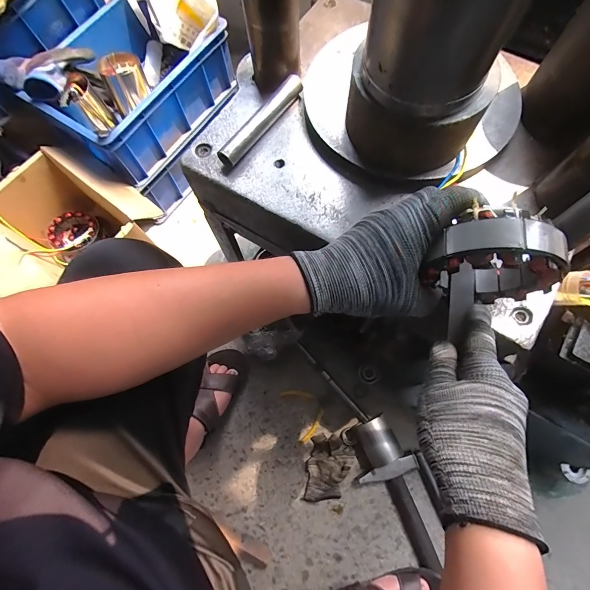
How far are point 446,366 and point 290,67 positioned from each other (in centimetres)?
41.9

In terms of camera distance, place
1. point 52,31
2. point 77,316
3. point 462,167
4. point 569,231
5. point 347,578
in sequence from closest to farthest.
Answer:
point 77,316 → point 569,231 → point 462,167 → point 347,578 → point 52,31

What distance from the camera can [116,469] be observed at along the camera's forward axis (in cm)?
35.7

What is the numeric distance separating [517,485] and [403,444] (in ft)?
1.721

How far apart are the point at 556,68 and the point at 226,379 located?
2.348 ft

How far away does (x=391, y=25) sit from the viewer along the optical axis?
27.6 cm

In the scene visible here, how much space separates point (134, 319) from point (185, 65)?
68.7 centimetres

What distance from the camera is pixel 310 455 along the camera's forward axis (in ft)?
2.314

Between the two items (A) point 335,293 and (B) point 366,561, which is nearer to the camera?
(A) point 335,293

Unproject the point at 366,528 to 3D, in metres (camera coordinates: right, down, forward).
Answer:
(0.143, 0.467, 0.670)

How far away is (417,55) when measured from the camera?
283 millimetres

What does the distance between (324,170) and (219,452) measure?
0.611 meters

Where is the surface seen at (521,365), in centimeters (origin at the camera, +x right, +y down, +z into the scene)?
(32.6, 10.2, 48.3)

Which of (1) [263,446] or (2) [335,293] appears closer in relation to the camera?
(2) [335,293]

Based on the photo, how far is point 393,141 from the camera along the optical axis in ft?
1.141

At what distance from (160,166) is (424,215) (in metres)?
0.696

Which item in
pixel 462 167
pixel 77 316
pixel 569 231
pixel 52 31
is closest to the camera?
pixel 77 316

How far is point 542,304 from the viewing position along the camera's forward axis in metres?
0.351

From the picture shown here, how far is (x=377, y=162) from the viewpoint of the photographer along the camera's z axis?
37.6 cm

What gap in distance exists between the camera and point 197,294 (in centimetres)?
27.9

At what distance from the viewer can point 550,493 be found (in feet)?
2.192

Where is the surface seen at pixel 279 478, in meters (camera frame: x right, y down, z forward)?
(-0.032, 0.384, 0.701)

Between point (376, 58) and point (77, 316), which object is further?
point (376, 58)
